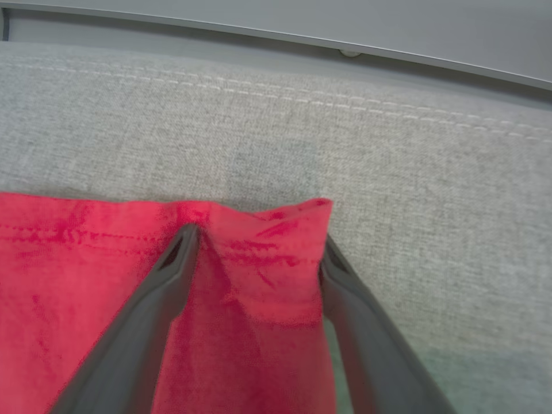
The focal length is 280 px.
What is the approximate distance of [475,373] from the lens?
0.309 ft

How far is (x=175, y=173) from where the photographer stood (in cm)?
10.5

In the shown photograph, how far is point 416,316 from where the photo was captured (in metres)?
0.096

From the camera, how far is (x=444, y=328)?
3.81 inches

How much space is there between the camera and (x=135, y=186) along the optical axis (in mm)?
105

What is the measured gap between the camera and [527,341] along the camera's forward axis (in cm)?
9.6

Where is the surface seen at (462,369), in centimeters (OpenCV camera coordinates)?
(5.9, 5.1, 9.4)

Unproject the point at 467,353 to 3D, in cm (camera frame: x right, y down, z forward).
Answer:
(6.1, 4.7, 9.5)

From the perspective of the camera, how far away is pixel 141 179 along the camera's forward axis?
10.6 centimetres

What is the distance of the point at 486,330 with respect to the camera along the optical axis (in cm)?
9.7

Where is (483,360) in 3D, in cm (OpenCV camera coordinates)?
(6.5, 4.9, 9.5)

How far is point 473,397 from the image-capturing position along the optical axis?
93 millimetres
